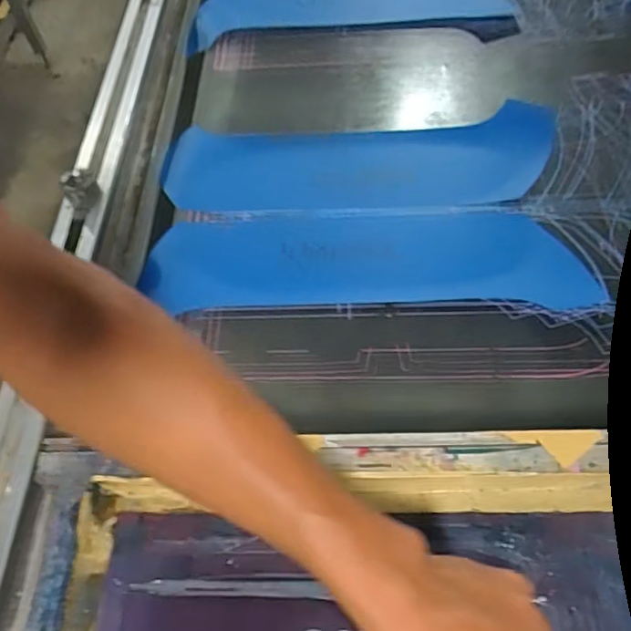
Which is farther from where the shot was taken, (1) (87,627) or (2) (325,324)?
(2) (325,324)

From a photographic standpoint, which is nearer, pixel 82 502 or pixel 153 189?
pixel 82 502

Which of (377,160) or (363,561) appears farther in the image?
(377,160)

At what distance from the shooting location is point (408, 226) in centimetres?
66.5

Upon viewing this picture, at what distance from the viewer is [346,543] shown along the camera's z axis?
30.2 centimetres

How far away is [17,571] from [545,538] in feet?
1.413

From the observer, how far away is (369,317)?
23.86 inches

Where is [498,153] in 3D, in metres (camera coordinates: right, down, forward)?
(0.221, -0.196, 0.711)

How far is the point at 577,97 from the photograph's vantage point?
29.78 inches

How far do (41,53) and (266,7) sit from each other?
55.03 inches

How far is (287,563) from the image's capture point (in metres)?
0.482

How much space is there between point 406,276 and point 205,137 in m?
0.324

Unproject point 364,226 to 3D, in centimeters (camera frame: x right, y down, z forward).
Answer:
(5.6, -10.1, 66.9)

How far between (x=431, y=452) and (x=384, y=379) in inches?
3.84

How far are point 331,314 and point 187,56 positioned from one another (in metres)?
0.512

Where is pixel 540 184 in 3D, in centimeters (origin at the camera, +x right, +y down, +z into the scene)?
(26.2, -15.3, 68.6)

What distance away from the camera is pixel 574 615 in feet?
1.473

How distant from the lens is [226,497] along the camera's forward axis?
30.6 cm

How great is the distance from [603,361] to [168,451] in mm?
439

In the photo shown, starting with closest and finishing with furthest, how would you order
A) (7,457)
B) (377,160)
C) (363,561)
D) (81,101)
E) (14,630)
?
1. (363,561)
2. (14,630)
3. (7,457)
4. (377,160)
5. (81,101)

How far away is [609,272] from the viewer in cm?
61.7

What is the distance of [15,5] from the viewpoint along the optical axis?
1.858m

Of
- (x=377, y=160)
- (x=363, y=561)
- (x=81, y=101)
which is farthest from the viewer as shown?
(x=81, y=101)
